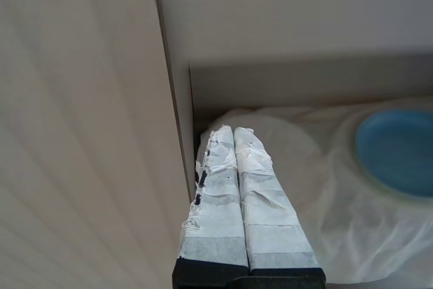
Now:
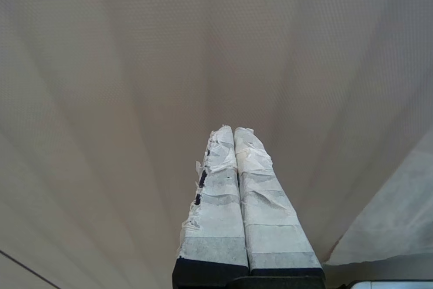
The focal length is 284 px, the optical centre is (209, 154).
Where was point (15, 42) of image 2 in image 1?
out of view
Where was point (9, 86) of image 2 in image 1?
out of view
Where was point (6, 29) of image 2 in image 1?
out of view
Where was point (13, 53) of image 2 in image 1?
out of view
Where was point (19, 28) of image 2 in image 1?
out of view
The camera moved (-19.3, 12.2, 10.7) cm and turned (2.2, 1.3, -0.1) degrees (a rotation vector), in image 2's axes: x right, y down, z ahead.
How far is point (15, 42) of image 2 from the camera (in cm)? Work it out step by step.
Same point in image 1: out of view, so can't triangulate
Depth by eye ~ 18.5 cm
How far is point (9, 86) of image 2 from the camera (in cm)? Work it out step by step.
Same point in image 1: out of view, so can't triangulate
Depth by eye ~ 20.7 cm
